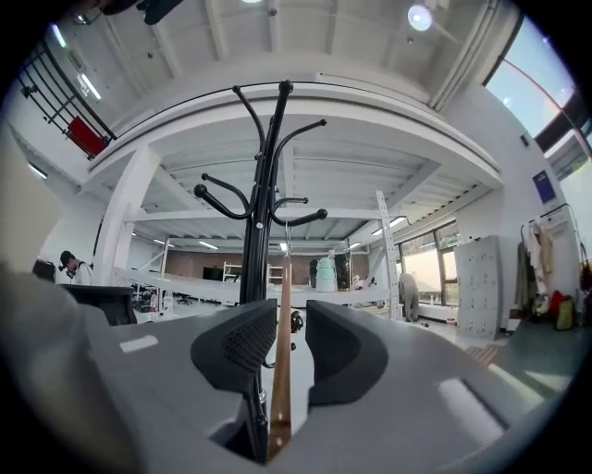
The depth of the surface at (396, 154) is 140.5 centimeters.
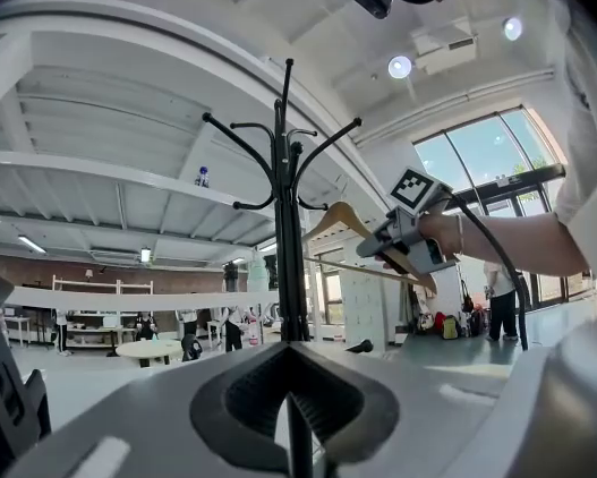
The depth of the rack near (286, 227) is 33.1 centimeters.
